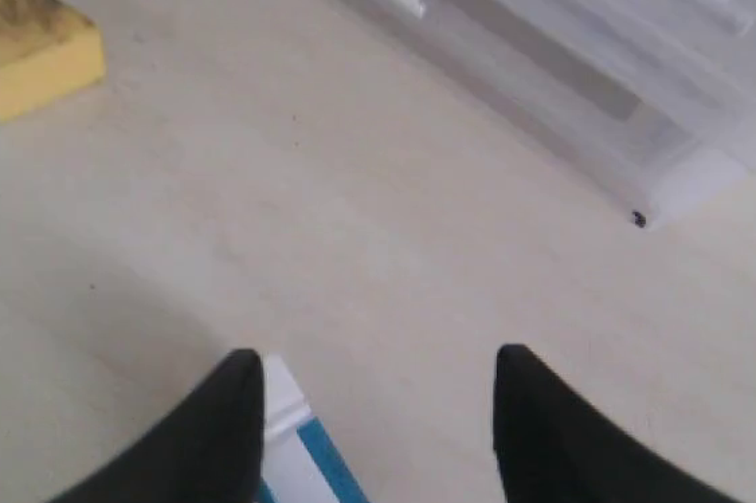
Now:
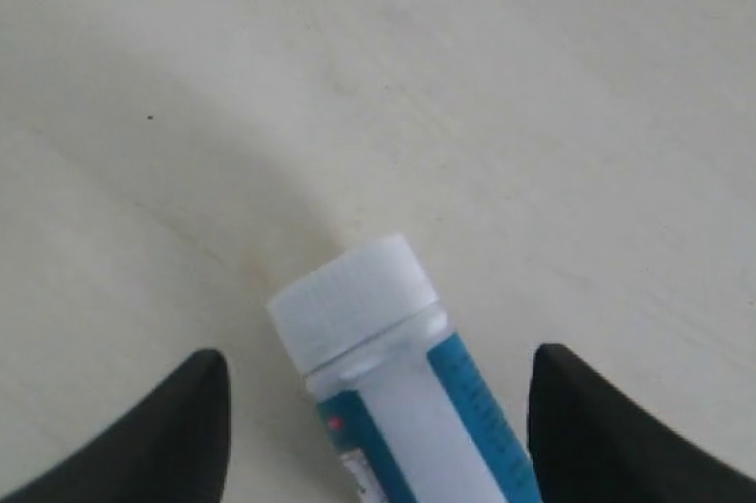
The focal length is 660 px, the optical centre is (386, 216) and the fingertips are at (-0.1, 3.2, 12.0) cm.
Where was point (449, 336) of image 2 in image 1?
[311, 419]
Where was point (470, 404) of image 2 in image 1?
[327, 462]
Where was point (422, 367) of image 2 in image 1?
[294, 440]
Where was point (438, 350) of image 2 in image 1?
[304, 429]
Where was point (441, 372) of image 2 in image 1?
[306, 442]
